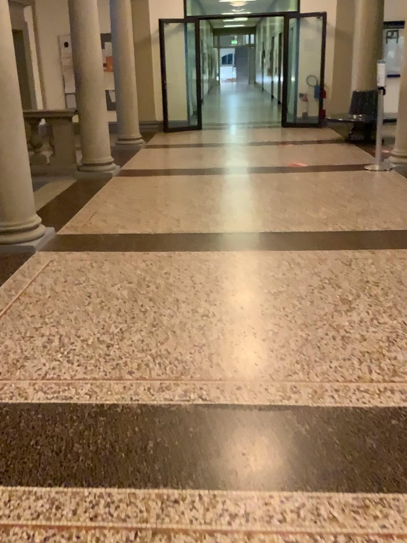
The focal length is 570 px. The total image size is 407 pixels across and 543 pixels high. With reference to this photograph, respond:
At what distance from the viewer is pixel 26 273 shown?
4135 millimetres

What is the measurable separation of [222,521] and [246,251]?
2785mm

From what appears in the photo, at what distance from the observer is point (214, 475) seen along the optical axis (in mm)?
2116

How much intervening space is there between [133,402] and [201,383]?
33 centimetres

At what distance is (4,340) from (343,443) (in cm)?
188

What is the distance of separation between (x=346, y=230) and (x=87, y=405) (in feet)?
9.92

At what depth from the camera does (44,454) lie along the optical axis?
2240 millimetres

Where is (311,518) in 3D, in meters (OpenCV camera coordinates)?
(0.36, 0.81, 1.94)

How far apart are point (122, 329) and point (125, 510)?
1390 millimetres

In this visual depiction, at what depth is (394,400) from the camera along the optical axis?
8.39 feet

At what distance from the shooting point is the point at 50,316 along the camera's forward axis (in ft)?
11.3

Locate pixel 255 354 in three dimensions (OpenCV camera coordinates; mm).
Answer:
(263, 424, 2976)

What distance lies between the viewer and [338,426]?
2.39m

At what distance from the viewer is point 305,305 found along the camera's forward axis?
355 centimetres

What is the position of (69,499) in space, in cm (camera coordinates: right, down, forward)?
(-47, 79, 201)

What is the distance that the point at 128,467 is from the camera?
2161 millimetres

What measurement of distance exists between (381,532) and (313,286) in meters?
2.10

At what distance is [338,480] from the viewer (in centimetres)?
210
